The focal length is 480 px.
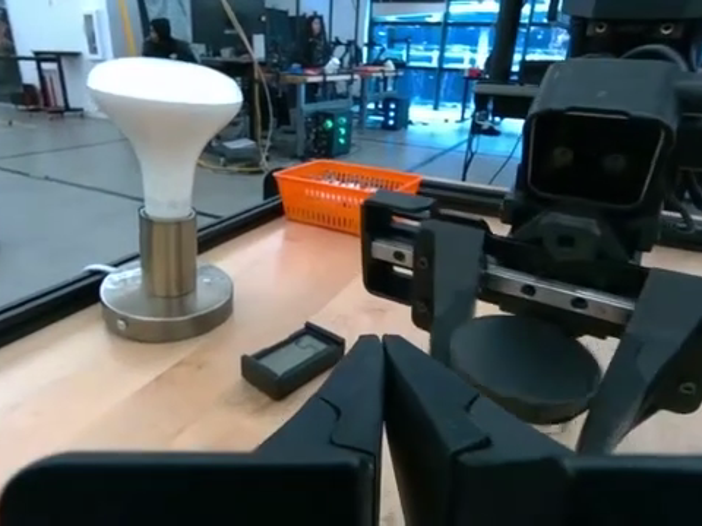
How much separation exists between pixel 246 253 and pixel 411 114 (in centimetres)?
435.2

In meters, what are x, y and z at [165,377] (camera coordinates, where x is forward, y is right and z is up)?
(0.287, -0.115, -0.071)

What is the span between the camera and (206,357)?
31.0 cm

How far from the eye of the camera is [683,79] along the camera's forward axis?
0.566 ft

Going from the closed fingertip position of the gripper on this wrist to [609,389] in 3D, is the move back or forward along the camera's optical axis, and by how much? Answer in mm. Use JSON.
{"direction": "forward", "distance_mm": 33}

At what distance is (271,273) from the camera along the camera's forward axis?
438mm

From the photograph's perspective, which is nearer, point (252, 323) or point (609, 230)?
point (609, 230)

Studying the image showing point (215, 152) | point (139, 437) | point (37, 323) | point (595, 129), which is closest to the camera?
point (595, 129)

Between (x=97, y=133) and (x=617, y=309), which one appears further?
(x=97, y=133)

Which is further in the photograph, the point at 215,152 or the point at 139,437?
the point at 215,152

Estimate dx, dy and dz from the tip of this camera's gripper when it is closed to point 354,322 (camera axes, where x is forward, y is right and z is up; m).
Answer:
(0.257, -0.003, -0.026)

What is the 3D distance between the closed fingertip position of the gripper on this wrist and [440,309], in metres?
0.07

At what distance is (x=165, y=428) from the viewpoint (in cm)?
24.6

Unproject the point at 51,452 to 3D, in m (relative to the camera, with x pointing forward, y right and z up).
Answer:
(0.226, -0.148, -0.094)

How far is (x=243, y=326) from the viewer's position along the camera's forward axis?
1.145 feet

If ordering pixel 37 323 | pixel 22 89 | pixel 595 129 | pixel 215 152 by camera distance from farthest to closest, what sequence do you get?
1. pixel 22 89
2. pixel 215 152
3. pixel 37 323
4. pixel 595 129

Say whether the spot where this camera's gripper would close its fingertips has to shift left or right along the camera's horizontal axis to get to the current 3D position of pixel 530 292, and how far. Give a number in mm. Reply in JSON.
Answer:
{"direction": "right", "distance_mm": 68}

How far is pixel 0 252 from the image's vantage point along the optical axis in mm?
2274

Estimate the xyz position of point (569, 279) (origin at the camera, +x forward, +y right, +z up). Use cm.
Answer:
(19.2, 8.7, -0.7)

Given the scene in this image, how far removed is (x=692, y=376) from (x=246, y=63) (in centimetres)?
433.9

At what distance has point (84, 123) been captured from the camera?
5.21m

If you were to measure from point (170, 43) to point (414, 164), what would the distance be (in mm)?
2331

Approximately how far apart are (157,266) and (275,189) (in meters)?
0.35

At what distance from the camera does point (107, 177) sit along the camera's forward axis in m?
3.61

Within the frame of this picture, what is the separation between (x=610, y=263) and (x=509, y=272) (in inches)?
1.46

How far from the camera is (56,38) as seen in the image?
4.57m

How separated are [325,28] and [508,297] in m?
4.38
